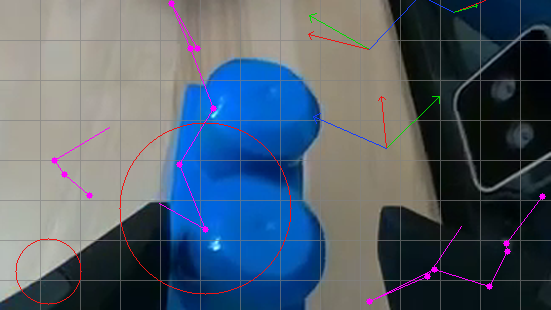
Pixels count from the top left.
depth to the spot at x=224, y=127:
11.3 centimeters
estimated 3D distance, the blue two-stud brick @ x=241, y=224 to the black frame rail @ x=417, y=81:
15.1 centimeters
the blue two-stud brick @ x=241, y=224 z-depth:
9.9 centimeters
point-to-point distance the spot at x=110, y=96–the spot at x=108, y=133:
1.5 centimeters
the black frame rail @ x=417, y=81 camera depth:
23.0 centimeters
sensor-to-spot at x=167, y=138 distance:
17.2 centimeters
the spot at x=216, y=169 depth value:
11.6 centimeters
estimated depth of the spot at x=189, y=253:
10.0 centimeters
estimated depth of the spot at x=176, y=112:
17.9 centimeters
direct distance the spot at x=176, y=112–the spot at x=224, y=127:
7.0 centimeters
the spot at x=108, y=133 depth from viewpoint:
16.5 centimeters
